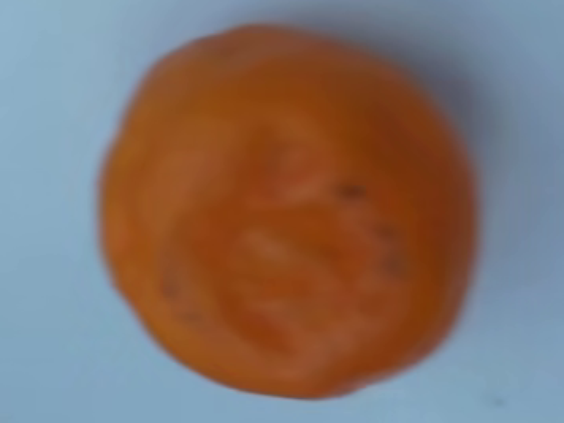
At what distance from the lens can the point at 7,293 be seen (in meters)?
0.235

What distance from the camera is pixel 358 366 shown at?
0.182 metres

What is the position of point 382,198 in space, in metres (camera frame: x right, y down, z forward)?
(0.018, -0.002, 0.170)

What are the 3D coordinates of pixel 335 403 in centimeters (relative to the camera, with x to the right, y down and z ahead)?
(1.3, 4.8, 23.8)

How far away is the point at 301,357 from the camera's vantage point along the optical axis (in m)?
0.180

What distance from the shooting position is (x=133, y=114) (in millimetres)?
191

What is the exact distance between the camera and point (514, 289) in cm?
22.1

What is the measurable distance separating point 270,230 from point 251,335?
0.072 feet

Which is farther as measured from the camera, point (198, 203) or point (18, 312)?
point (18, 312)

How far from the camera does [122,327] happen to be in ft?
0.775

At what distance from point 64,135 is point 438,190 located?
89 mm

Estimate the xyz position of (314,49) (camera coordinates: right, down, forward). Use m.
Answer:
(0.006, -0.030, 0.183)

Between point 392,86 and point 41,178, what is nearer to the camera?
point 392,86

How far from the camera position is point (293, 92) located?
171 mm

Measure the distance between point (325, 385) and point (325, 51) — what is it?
6.4cm

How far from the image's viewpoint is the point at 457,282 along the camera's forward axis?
18.7 centimetres

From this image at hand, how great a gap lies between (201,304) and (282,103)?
42 millimetres

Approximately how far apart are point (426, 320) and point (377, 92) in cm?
4.4

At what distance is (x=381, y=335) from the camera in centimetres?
17.8

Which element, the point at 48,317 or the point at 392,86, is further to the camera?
the point at 48,317
